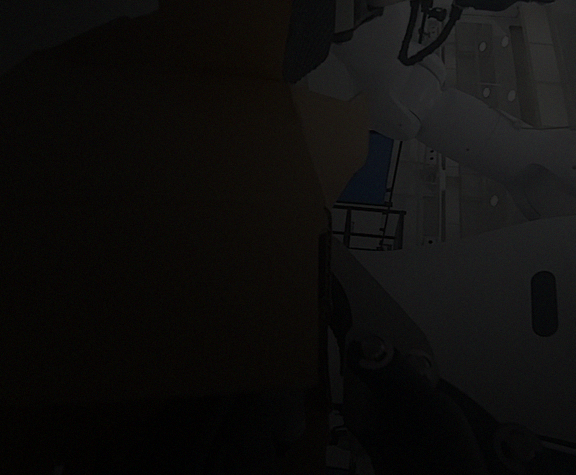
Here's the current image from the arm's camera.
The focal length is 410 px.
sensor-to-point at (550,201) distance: 50.3 cm.
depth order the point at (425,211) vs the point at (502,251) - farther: The point at (425,211).
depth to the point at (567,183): 48.3 cm.
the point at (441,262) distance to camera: 47.1 cm.
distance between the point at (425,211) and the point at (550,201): 478.0 cm.
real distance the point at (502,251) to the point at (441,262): 7.0 cm.
